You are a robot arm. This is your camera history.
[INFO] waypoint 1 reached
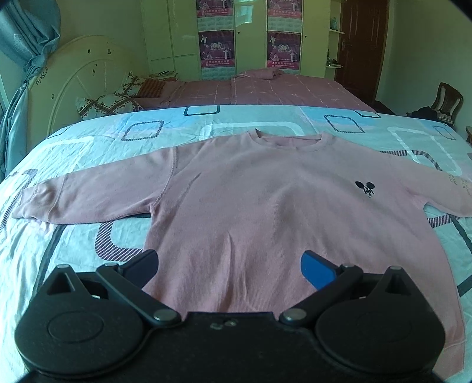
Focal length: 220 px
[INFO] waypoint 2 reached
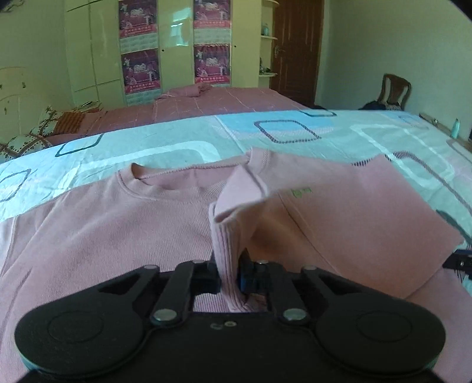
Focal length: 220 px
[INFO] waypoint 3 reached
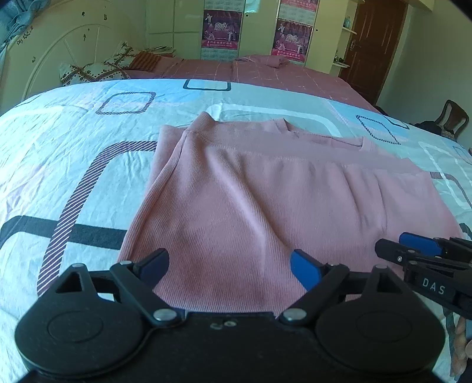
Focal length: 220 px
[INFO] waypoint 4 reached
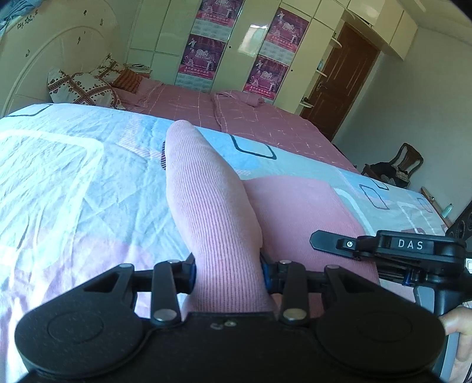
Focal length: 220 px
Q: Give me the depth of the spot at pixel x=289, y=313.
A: 60 millimetres.
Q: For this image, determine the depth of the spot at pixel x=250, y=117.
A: 1413 millimetres.
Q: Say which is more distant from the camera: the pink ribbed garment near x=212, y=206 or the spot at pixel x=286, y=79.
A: The spot at pixel x=286, y=79.
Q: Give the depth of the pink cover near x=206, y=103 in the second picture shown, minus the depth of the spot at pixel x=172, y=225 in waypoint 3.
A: 1164 millimetres.
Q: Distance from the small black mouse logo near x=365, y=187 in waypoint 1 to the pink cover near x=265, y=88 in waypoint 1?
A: 1369 millimetres.
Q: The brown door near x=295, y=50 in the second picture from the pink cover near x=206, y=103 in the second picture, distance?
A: 2186 millimetres.
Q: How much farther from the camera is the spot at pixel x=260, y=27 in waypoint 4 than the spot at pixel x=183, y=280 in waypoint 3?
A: 1590 millimetres.
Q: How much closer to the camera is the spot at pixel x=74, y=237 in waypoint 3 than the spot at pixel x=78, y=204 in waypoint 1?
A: 172 millimetres.
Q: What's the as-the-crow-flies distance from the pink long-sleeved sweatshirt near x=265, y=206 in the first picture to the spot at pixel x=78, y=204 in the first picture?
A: 348 millimetres.
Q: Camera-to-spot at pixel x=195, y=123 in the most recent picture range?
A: 1187 millimetres.
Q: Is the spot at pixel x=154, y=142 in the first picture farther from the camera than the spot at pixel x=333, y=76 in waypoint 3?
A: No.
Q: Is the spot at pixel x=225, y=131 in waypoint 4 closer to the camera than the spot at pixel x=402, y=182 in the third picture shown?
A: No.
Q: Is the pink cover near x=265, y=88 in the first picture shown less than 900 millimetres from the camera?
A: No.
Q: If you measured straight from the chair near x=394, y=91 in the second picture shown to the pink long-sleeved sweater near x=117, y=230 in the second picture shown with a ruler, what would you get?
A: 2702 millimetres.
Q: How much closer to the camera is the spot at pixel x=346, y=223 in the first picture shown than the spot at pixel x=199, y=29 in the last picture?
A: 1393 millimetres.
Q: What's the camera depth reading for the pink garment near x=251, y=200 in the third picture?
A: 216 millimetres.
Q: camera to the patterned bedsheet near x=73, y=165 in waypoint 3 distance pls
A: 244 millimetres.
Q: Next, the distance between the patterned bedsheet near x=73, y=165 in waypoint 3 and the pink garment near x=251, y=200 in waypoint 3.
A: 244 millimetres.
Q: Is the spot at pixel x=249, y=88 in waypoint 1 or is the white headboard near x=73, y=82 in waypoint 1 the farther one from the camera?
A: The spot at pixel x=249, y=88 in waypoint 1.
